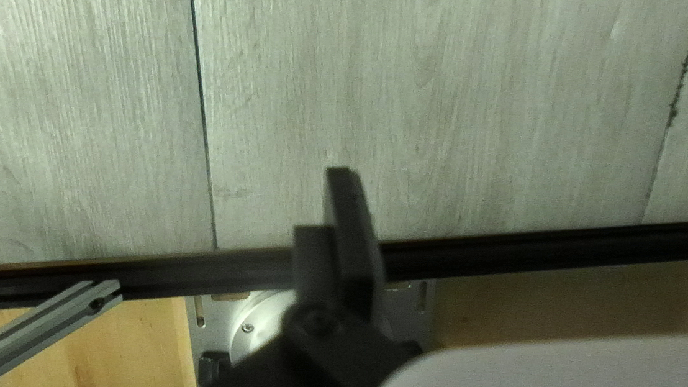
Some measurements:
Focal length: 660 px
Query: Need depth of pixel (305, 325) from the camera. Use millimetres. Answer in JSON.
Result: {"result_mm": 108}
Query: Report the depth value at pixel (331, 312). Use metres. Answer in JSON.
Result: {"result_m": 0.111}
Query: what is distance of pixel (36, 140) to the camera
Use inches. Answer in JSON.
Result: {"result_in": 16.1}
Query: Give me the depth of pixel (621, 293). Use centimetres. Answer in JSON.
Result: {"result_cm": 54.4}
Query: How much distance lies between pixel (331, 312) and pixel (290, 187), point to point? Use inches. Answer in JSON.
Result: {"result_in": 13.6}
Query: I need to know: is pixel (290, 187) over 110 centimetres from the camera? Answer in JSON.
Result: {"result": false}
